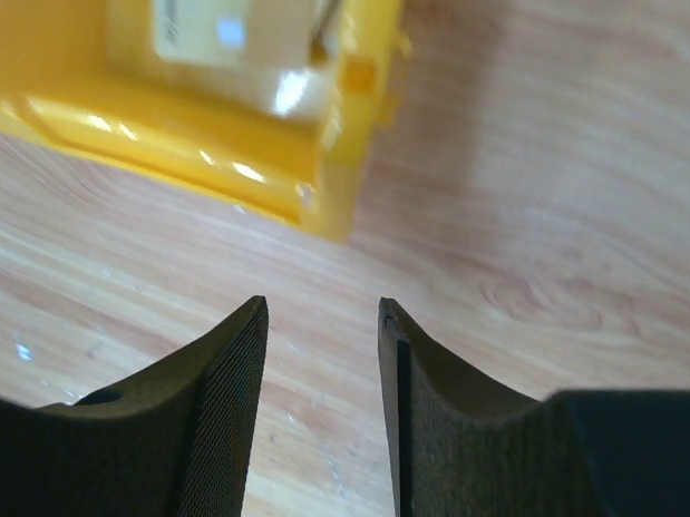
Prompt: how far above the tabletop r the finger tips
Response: 46 millimetres

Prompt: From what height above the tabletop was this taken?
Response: 172 millimetres

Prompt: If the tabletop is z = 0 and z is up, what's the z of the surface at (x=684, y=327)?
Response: 0 millimetres

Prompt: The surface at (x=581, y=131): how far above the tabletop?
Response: 0 millimetres

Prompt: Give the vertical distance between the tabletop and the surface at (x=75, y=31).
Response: 18 millimetres

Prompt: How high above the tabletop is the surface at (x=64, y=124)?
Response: 43 millimetres

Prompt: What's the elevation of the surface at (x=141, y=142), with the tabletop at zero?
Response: 44 millimetres

